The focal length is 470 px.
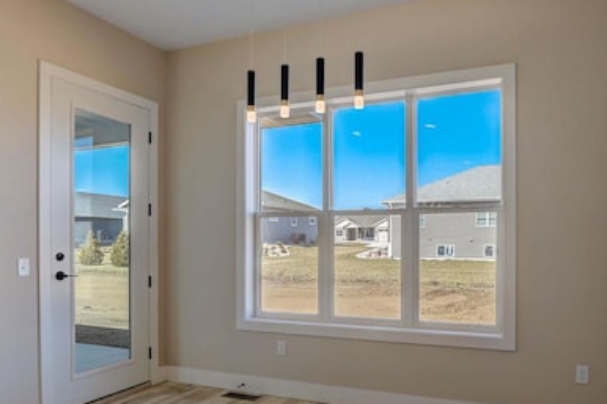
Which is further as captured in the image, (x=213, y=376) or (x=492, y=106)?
(x=213, y=376)

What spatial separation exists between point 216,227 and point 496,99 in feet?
8.25

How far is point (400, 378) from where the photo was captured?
134 inches

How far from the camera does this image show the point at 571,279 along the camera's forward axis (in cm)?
294

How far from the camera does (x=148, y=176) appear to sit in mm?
4365

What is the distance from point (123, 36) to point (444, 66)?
2.67m

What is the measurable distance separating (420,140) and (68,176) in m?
2.66

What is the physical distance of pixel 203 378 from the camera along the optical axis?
4.18 metres

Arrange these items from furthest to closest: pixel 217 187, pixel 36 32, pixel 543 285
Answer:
1. pixel 217 187
2. pixel 36 32
3. pixel 543 285

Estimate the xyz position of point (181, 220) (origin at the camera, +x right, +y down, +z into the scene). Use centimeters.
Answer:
(-110, 19, 443)

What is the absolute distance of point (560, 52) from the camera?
3.11 m

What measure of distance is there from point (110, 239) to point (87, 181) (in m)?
0.50

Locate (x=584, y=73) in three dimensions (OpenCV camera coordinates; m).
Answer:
(1.83, -0.83, 3.03)

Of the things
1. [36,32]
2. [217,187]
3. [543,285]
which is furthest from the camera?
[217,187]

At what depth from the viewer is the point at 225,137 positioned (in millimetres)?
4290

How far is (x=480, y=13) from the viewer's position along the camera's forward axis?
133 inches

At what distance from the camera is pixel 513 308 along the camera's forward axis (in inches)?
121

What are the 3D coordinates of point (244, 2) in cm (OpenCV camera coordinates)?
(-42, -146, 374)

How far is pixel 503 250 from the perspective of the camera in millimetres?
3172

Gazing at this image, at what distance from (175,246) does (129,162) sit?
82 centimetres

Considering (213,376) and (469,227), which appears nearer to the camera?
(469,227)

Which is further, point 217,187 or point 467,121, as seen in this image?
point 217,187

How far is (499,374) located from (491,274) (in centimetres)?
71
